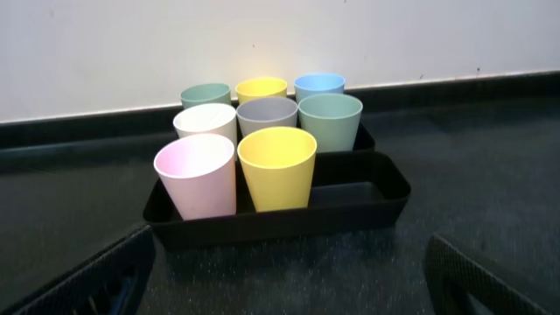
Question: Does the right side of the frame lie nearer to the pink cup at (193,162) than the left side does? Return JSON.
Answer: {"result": "no"}

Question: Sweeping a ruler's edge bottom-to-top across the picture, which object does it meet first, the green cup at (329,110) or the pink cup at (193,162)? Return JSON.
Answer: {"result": "the pink cup"}

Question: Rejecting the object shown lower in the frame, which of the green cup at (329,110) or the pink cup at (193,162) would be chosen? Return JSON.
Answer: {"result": "the green cup"}

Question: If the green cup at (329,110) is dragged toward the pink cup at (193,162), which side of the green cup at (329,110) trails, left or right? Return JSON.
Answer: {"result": "right"}

